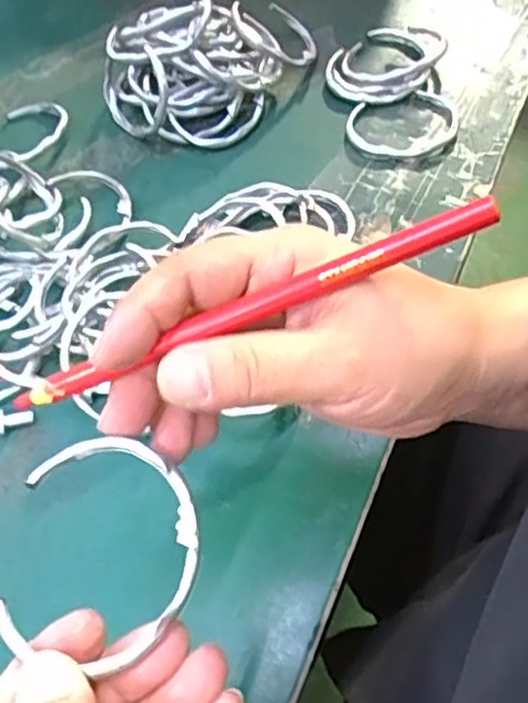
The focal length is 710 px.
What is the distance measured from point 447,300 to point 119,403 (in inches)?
4.38

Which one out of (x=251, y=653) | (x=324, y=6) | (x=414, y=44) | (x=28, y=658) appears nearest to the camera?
(x=28, y=658)

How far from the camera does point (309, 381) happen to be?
209mm

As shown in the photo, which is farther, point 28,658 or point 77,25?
point 77,25

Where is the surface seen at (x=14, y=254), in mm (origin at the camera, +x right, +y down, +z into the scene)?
(-136, -54, 392)

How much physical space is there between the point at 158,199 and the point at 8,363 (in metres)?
0.13

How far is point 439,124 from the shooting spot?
41.3cm

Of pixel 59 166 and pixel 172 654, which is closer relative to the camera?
pixel 172 654

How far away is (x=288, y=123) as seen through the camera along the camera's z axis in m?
0.43

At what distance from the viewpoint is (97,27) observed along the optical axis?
0.49 m

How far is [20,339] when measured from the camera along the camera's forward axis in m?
0.35

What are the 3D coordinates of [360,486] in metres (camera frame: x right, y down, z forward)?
(0.042, 0.057, 0.309)

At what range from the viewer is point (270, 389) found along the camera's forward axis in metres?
0.21

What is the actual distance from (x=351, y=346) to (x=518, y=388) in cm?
7.0

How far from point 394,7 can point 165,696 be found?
460 mm

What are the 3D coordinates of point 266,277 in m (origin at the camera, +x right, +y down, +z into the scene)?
(0.001, -0.023, 0.221)

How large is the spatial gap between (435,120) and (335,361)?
26.7 cm

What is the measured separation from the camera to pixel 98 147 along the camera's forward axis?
43.2 cm

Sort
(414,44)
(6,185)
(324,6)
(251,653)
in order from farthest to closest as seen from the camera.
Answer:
(324,6) → (414,44) → (6,185) → (251,653)

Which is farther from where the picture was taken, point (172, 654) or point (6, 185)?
point (6, 185)

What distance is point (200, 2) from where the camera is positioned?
40.7cm

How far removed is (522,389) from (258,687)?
150mm

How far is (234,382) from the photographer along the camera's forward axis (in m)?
0.21
